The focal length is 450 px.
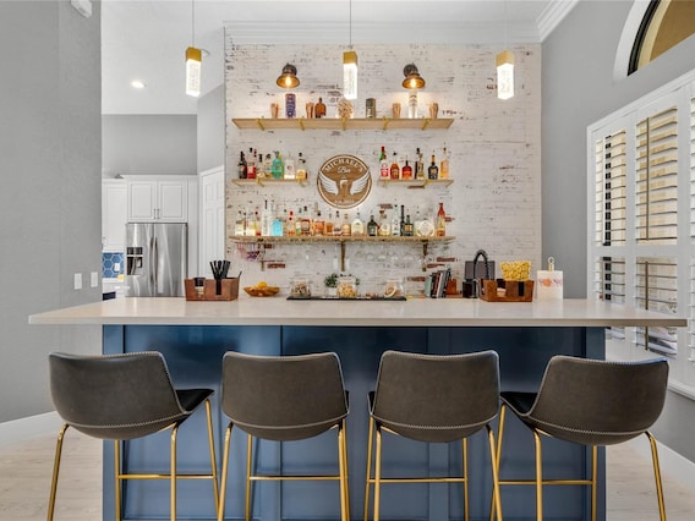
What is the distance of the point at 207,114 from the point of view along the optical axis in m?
5.97

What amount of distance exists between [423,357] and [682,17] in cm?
277

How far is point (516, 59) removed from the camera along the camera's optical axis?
4473mm

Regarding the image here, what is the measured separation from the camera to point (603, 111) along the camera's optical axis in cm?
333

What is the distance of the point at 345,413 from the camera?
65.7 inches

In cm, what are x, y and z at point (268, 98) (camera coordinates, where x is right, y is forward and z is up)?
(-78, 447, 160)

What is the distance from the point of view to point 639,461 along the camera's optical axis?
2.79 metres

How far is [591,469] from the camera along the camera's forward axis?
1.99 m

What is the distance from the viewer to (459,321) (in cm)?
177

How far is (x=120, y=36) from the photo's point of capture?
14.9 feet

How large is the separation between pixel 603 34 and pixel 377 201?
2.26m

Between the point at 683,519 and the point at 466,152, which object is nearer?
the point at 683,519

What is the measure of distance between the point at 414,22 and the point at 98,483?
4.45m

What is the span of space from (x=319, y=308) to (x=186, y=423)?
820 mm

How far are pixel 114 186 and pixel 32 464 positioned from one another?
4.54 m

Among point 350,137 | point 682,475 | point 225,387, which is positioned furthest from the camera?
point 350,137

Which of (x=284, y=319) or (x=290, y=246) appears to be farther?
(x=290, y=246)

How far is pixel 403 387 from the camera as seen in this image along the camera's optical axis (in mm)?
1588

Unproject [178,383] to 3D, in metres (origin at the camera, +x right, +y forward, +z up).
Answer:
(-0.79, 2.11, -0.57)

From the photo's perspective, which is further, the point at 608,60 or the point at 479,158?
the point at 479,158

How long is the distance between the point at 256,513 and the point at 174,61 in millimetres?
4788

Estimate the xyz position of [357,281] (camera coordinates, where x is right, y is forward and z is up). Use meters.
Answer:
(0.10, 4.51, -0.21)

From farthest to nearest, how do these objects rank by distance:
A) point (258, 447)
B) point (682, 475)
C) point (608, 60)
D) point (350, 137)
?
1. point (350, 137)
2. point (608, 60)
3. point (682, 475)
4. point (258, 447)
